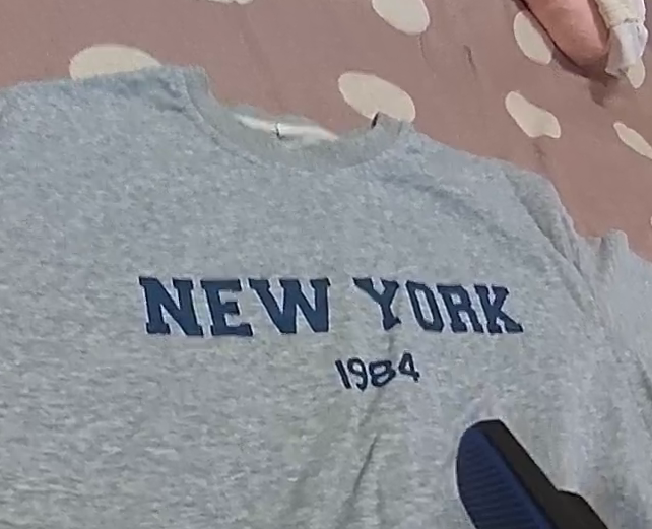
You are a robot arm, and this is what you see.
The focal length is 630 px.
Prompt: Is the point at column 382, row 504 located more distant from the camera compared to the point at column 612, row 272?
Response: no

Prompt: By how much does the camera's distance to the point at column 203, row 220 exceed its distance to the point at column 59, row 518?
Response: approx. 128 millimeters

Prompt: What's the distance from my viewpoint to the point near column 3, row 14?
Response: approx. 381 millimeters

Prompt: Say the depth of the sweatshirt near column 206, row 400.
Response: approx. 247 millimeters

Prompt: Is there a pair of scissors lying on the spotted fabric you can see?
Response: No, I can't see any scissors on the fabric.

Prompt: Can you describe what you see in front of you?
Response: A grey top with dark blue lettering is spread out on a dusty pink fabric with cream spots. Part of a dark gripper shows at the lower right, and a bit of someone's skin is visible at the top right corner.

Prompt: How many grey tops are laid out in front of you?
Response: There is one grey top.

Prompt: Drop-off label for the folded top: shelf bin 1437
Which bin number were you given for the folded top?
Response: The folded top goes in shelf bin 1437.

